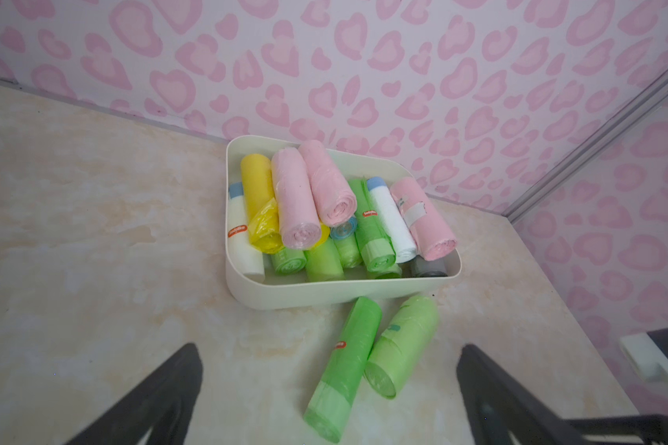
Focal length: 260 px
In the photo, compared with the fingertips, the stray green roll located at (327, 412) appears lower.
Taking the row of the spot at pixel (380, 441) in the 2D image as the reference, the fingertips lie above it.
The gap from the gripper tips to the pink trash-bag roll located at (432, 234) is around 0.319 m.
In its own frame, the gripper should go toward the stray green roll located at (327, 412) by 0.001 m to the left and 0.195 m down.
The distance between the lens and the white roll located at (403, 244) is 0.388 m.
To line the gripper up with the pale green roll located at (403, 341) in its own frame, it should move 0.093 m to the right and 0.197 m down.
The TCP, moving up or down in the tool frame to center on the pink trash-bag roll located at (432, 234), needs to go 0.114 m down.
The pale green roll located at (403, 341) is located 0.270 m from the end effector's fingertips.
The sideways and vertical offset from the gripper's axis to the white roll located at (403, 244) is 0.111 m to the right and 0.132 m down.
